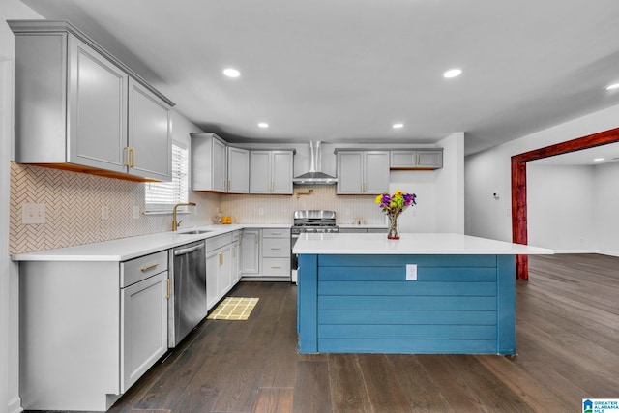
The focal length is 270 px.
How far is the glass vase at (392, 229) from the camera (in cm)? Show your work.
Edges: (394, 217), (393, 239)
True size ≈ 23.0 cm
Size in pixels = √((394 - 393)² + (239 - 217)²) = 22 px
Distance = focal length · true size / size in pixels = 270 · 23.0 / 22 = 282.3 cm
